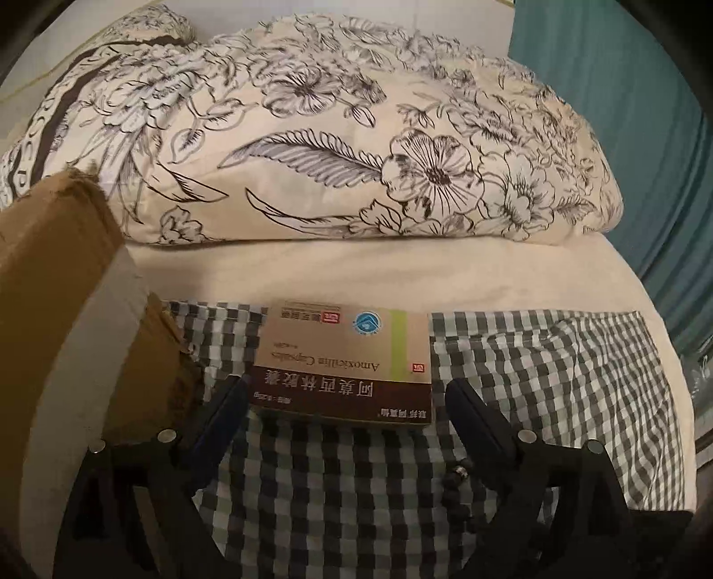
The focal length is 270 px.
Prompt: Find the real distance, not the image one, between the spot at pixel (546, 126) and the spot at pixel (187, 247). (Unit: cm)
Response: 48.3

Prompt: Does the amoxicillin carton at (342, 361) lie beyond 20 centimetres of the camera?
Response: no

Prompt: Point to a floral pillow, then give the depth in cm.
Response: (356, 148), 20.1 centimetres

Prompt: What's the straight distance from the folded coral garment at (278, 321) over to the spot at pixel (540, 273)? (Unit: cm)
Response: can't see any folded coral garment

Prompt: Does the photo show a checked cloth?
Response: yes

